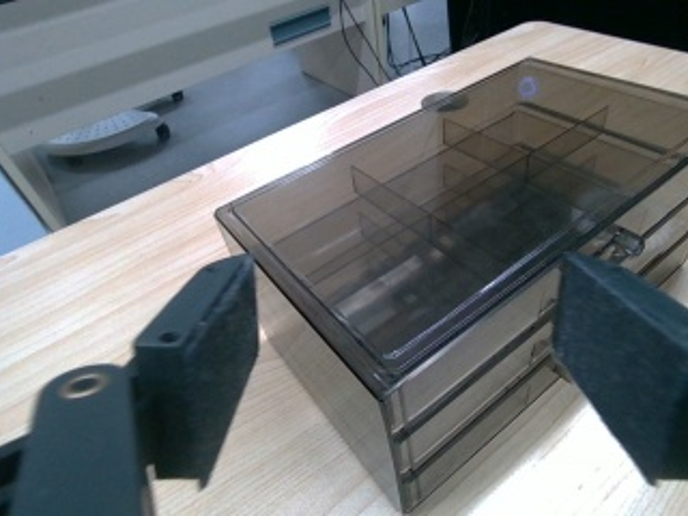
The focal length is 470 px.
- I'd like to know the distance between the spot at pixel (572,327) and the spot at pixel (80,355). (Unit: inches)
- Roughly 12.0 inches.
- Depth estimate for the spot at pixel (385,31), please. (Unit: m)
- Its depth is about 1.571 meters.
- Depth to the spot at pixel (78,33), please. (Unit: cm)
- That's 111.8 centimeters.
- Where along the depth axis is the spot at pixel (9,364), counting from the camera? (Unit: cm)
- That's 30.7 centimeters.
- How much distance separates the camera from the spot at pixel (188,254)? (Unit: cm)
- Roughly 36.3 centimeters from the viewpoint.
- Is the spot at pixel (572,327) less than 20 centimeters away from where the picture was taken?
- Yes
